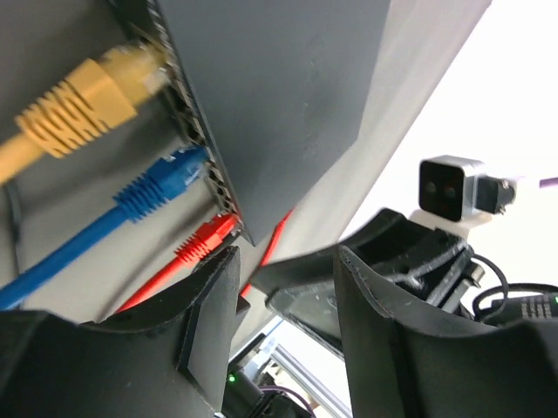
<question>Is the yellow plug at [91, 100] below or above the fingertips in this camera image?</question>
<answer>In the camera image, the yellow plug at [91, 100] is above the fingertips.</answer>
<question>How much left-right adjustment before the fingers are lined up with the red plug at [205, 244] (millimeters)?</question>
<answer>Maybe 38 millimeters left.</answer>
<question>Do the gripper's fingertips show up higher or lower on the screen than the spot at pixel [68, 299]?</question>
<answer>The gripper's fingertips are higher in the photo.</answer>
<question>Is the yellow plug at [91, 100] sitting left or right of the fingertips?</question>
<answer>Confirmed: left.</answer>
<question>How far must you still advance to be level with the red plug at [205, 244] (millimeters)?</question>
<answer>Around 14 millimeters forward.</answer>
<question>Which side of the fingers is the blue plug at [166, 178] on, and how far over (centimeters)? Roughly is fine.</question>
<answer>4 centimeters left, roughly.</answer>
